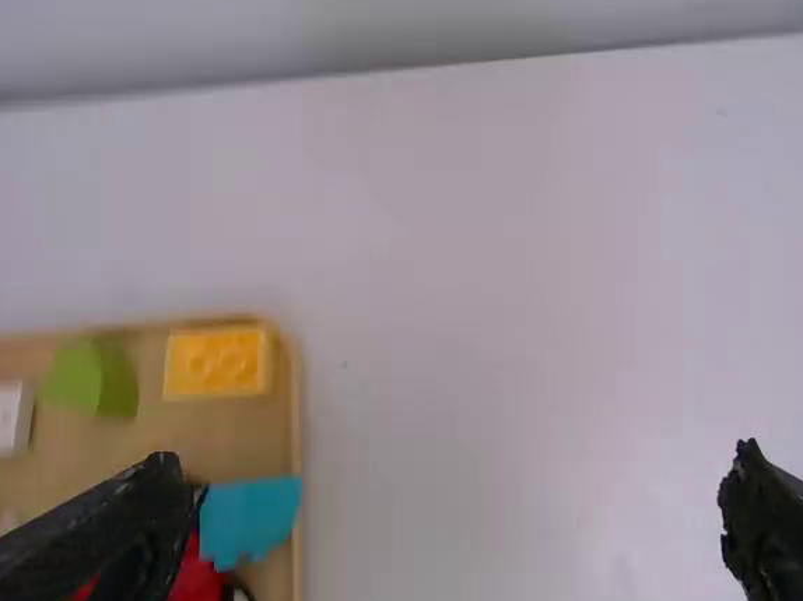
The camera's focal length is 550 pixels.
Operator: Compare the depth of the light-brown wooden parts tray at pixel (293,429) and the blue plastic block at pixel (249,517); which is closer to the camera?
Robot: blue plastic block
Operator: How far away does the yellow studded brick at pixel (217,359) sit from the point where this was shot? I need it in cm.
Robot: 26.7
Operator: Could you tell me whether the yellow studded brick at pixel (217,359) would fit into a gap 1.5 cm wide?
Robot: No
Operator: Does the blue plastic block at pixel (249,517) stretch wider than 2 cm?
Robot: Yes
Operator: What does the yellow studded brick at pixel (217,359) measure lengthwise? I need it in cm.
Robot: 5.4
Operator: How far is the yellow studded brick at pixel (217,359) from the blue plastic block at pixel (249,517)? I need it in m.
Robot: 0.077
